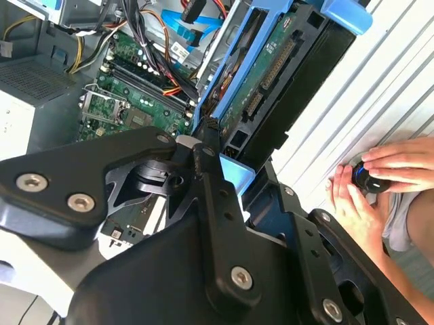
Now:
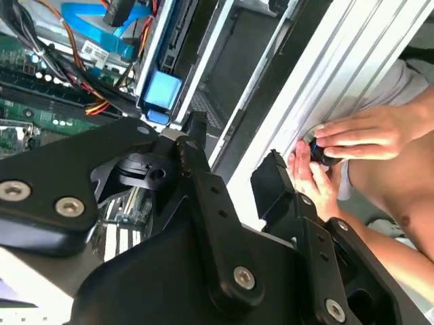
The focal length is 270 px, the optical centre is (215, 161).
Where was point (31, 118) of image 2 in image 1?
[127, 95]
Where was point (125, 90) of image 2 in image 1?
[194, 81]
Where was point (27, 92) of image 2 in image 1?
[129, 75]
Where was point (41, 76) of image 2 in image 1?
[140, 65]
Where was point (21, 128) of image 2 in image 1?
[118, 101]
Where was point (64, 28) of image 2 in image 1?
[164, 34]
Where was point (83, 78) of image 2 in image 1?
[167, 67]
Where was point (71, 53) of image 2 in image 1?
[164, 51]
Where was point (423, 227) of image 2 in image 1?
out of view
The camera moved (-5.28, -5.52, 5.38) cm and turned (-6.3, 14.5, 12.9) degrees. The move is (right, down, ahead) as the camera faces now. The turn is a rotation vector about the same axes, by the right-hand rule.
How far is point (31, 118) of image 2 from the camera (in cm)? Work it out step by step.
Match in image 1: (127, 95)
Lens distortion: small
With the camera's turn undone = (127, 95) rotated by (6.3, -14.5, -12.9) degrees = (19, 85)
Parallax in y = 85 − 118 = -33 px
Pixels from centre = 85 − 161 = -76 px
Depth = (focal length × move down − pixels from centre × move ahead) / parallax = (270 × (-5.52) − (-76) × 5.38) / (-33) = (-1490.4 − (-408.88)) / (-33) = -1081.52 / (-33) = 32.8 cm
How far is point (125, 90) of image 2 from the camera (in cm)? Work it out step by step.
Match in image 1: (194, 81)
Lens distortion: small
With the camera's turn undone = (194, 81) rotated by (6.3, -14.5, -12.9) degrees = (97, 57)
Parallax in y = 57 − 90 = -33 px
Pixels from centre = 57 − 161 = -104 px
Depth = (focal length × move down − pixels from centre × move ahead) / parallax = (270 × (-5.52) − (-104) × 5.38) / (-33) = (-1490.4 − (-559.52)) / (-33) = -930.88 / (-33) = 28.2 cm
